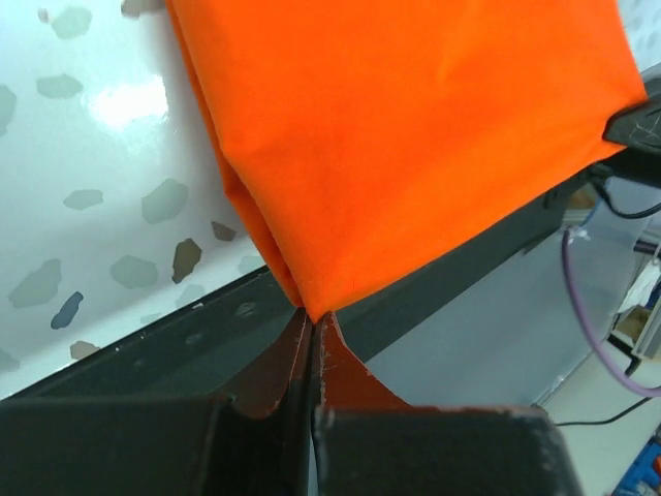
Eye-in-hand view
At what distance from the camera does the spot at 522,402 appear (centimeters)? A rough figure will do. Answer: 61 centimeters
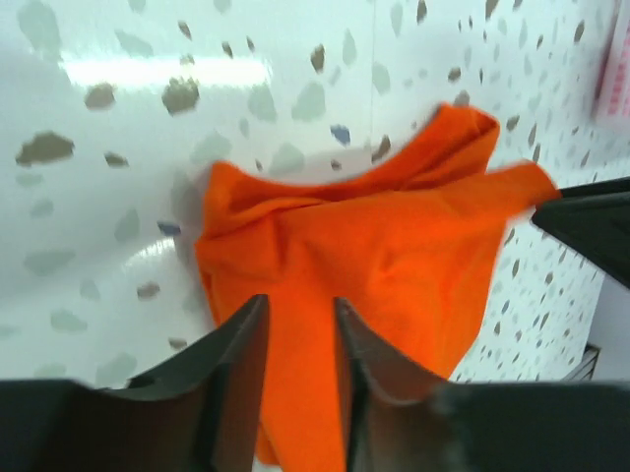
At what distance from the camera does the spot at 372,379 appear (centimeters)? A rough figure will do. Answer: 7 centimeters
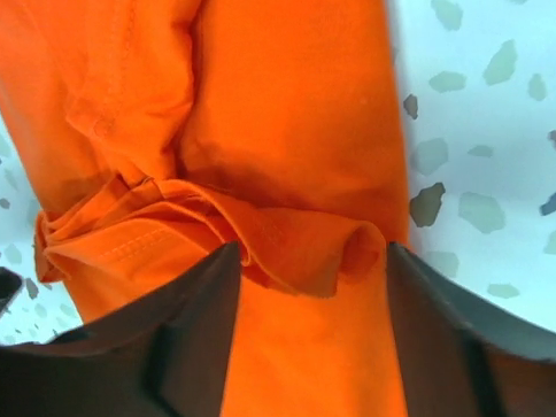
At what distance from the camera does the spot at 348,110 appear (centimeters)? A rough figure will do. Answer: 16 centimeters
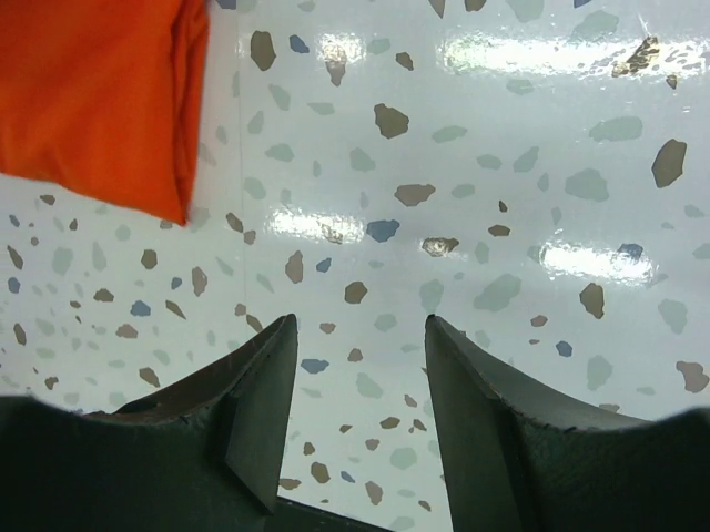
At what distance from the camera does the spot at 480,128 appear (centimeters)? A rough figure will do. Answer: 21 centimeters
